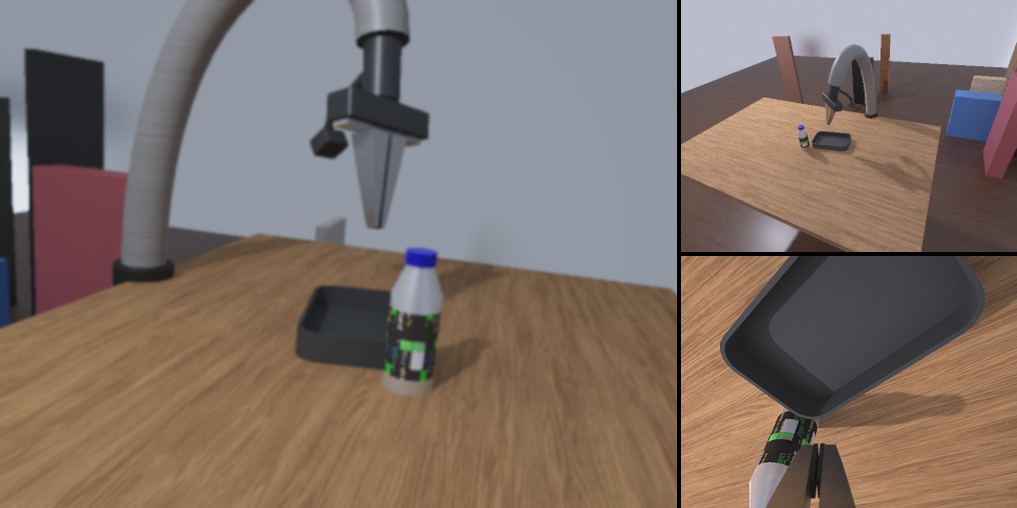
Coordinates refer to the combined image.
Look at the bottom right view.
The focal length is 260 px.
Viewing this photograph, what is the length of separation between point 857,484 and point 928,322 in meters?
0.289

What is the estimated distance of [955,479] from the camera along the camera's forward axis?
0.370 meters

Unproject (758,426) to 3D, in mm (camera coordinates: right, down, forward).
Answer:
(-118, 58, 345)

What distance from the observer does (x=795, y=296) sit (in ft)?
0.721

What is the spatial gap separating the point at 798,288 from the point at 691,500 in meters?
0.526

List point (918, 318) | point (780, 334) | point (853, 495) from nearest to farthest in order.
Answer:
point (918, 318)
point (780, 334)
point (853, 495)

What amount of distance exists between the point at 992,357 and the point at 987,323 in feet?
0.120

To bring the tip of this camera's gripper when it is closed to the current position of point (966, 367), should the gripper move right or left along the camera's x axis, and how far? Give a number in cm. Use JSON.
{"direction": "right", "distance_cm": 12.6}

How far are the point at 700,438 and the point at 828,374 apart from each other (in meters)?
0.240

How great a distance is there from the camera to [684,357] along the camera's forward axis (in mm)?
283

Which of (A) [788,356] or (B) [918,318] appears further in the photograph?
(A) [788,356]

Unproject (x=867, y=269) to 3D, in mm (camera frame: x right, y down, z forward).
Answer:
(14, -85, 198)

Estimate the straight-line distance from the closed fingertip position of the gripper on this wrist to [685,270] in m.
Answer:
0.197

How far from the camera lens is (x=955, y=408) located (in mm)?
283

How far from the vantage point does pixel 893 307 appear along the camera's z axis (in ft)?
0.706

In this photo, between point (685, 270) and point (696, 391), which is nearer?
point (685, 270)

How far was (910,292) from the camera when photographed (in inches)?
8.09

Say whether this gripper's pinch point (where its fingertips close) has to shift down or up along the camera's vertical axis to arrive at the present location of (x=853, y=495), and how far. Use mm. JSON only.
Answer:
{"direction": "down", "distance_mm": 152}

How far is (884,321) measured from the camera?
22.5 centimetres

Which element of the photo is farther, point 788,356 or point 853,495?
point 853,495

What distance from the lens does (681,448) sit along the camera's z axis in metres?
0.405

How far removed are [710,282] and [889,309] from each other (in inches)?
6.04

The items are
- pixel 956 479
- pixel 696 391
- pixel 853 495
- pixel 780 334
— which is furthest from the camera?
pixel 853 495

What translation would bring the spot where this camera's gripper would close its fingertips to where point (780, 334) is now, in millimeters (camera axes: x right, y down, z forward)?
(-49, -81, 109)

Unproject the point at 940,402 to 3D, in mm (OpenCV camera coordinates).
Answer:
(98, 22, 280)

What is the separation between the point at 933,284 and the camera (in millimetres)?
200

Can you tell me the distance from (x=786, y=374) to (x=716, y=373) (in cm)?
8.3
